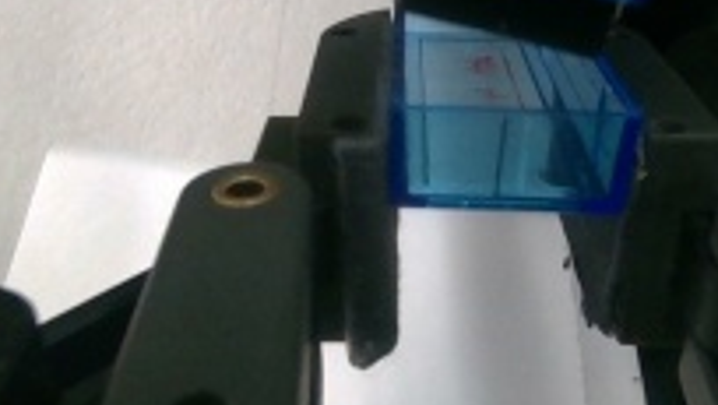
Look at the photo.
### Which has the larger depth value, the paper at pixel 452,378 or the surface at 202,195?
The paper at pixel 452,378.

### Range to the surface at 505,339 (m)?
Around 0.21 m.

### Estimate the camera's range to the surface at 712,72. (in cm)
Around 30 cm.

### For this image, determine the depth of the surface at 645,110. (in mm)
Around 86 mm.

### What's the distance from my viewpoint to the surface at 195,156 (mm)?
Around 219 mm.

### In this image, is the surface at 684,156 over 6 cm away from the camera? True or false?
True.

